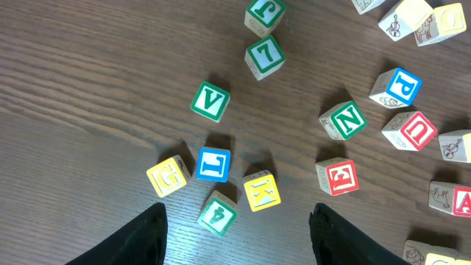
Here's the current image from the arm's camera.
Operator question: how far should I jog the arm left/right and up/down to center on the block @ <266, 59>? right 29 mm; up 34 mm
Estimate the left/right move needed to align the gripper with the green-faced cube @ <342, 121>. right 105 mm
how much further forward from the gripper tips to the yellow-faced cube @ <169, 175> 119 mm
Relative to my gripper, is the yellow-faced cube @ <169, 175> on the left or the right? left
What's the along-axis gap between the gripper tips and the block @ <266, 59>? 173 mm
Tell me whether the jaws would still fall short of the green-faced cube @ <342, 121> once pushed 230 mm along their axis. (Y/N) N
